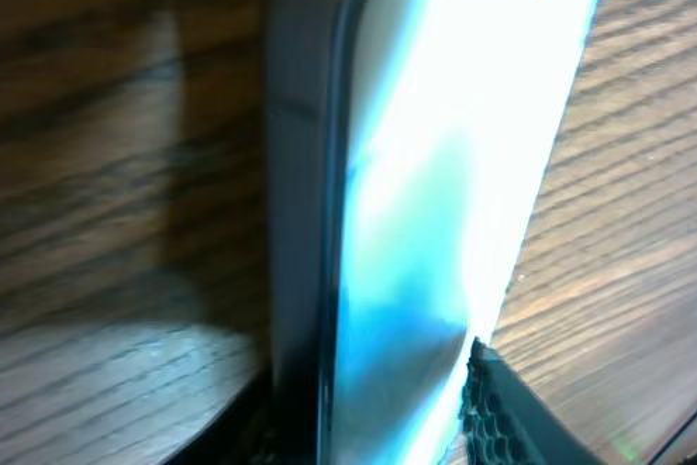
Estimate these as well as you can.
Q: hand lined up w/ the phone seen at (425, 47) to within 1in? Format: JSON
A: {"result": false}
